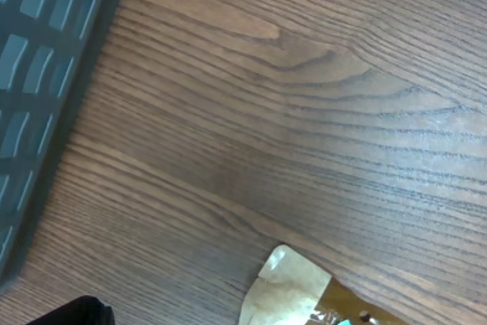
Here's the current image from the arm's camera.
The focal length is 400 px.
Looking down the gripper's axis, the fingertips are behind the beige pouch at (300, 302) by 5.2 in.
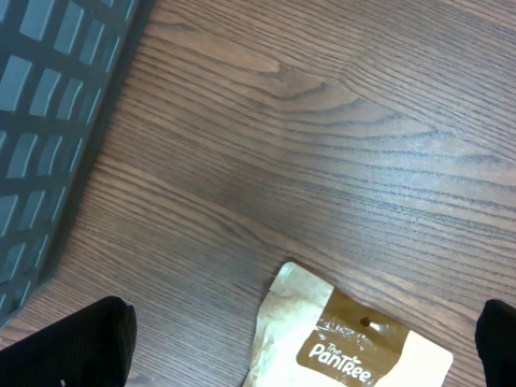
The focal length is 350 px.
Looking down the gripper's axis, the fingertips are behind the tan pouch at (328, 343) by 4.7 in.
